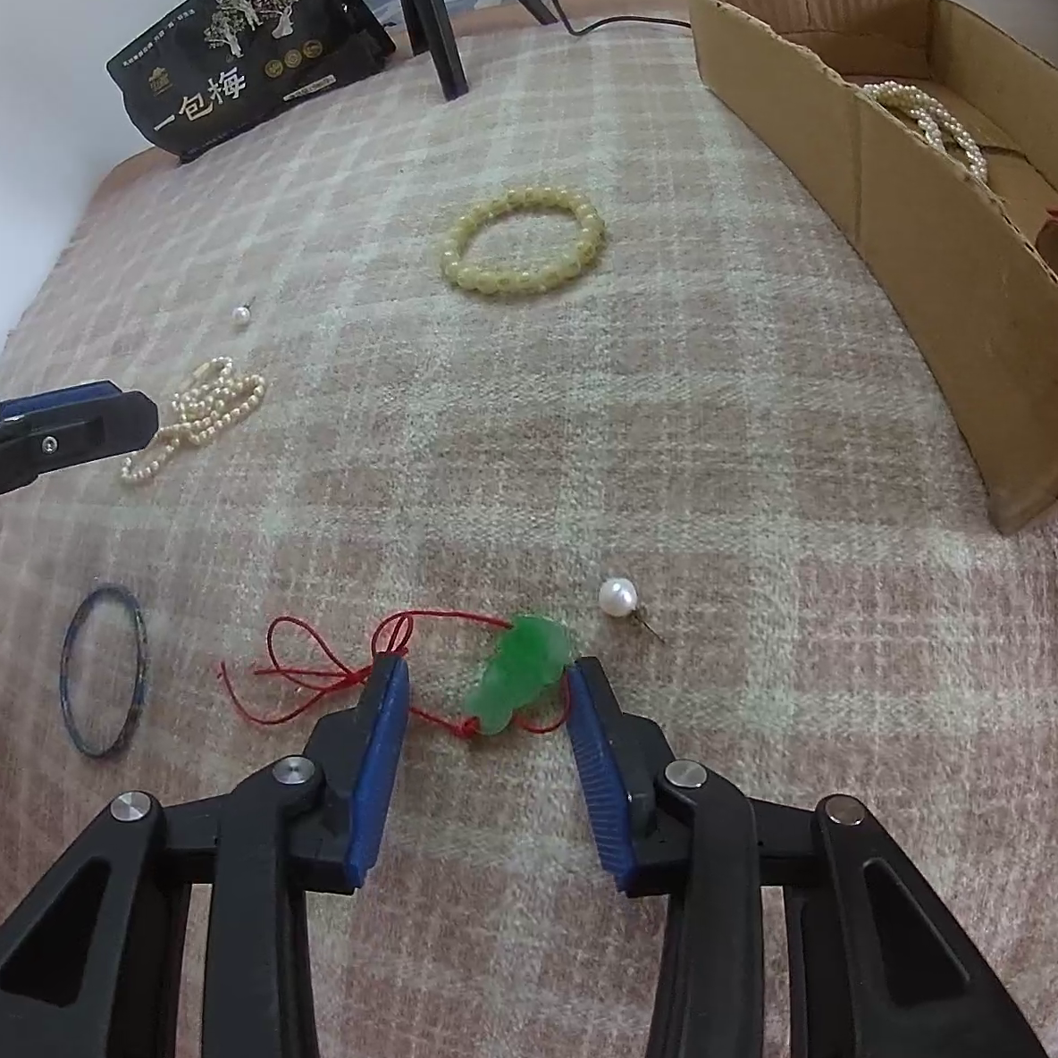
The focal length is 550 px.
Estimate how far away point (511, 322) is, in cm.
16.2
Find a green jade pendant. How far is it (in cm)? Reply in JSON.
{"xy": [517, 681], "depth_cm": 12.2}
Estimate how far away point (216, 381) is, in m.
0.20
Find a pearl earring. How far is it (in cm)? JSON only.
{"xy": [618, 595], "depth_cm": 12.0}
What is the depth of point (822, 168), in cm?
12.5
